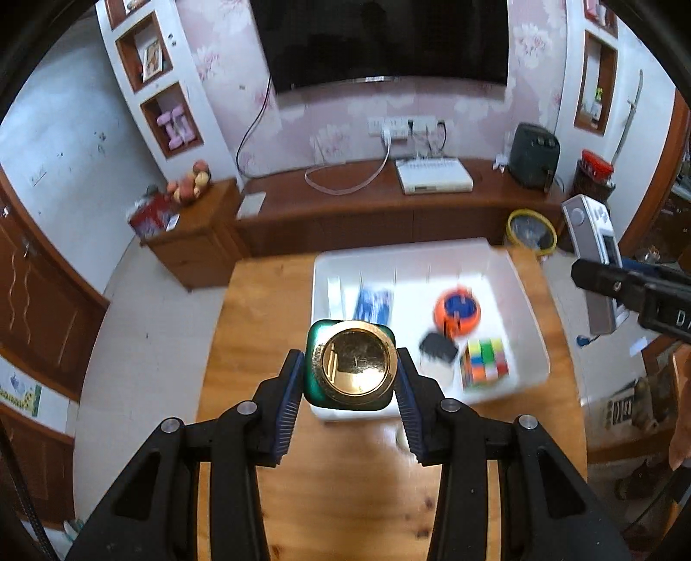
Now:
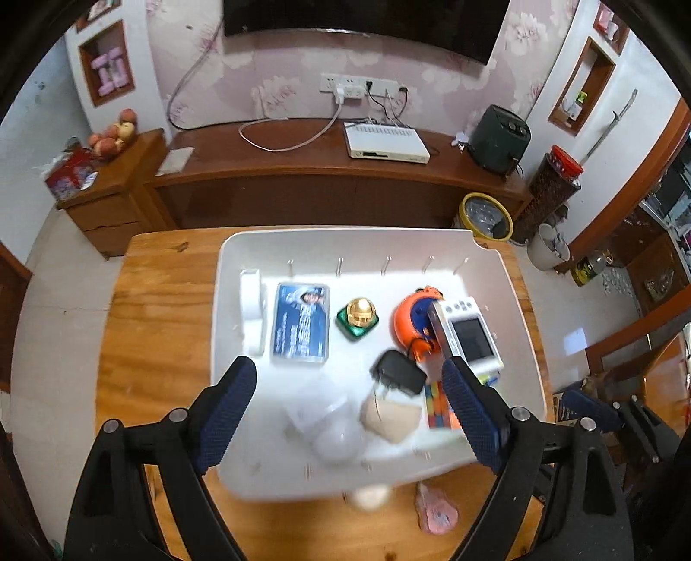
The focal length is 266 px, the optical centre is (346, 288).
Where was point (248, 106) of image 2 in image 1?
[308, 153]
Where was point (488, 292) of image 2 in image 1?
[505, 287]
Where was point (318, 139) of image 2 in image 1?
[375, 179]
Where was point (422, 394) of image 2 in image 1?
[455, 362]
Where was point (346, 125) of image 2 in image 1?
[397, 164]
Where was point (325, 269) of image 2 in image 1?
[385, 277]
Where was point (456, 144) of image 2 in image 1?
[497, 167]
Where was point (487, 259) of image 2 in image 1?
[501, 261]
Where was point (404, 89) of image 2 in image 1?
[442, 123]
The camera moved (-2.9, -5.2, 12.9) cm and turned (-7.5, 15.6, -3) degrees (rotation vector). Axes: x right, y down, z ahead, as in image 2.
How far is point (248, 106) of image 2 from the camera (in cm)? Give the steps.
Same point in image 1: (308, 153)
Lens distortion: too large to triangulate
Depth ≈ 92.3 cm
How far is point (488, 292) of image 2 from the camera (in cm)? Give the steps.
Same point in image 1: (505, 287)
Lens distortion: too large to triangulate
Depth ≈ 29.7 cm
